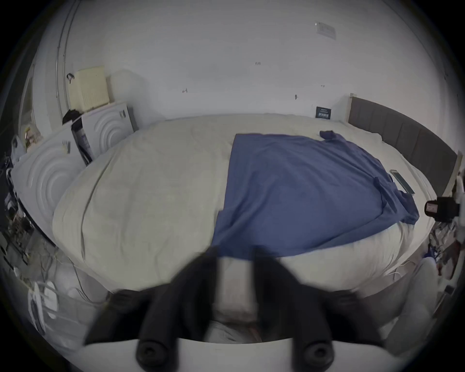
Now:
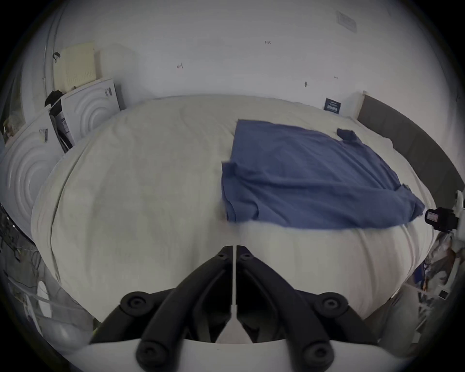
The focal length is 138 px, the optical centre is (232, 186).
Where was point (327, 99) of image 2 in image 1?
[317, 108]
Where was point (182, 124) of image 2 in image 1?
[194, 140]
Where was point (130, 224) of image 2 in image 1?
[163, 201]
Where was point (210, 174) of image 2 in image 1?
[217, 170]
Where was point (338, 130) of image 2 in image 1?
[321, 132]
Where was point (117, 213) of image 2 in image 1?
[151, 197]
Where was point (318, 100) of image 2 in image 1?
[309, 110]
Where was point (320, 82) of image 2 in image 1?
[309, 92]
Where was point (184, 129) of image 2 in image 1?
[195, 144]
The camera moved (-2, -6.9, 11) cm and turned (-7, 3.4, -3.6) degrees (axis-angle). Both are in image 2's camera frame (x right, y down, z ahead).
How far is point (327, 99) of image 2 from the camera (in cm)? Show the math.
In image 1: (317, 108)
Lens distortion: too large to triangulate
Estimated depth ≈ 84.7 cm
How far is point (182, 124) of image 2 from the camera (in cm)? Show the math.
In image 1: (194, 140)
Lens distortion: too large to triangulate
Estimated depth ≈ 39.9 cm
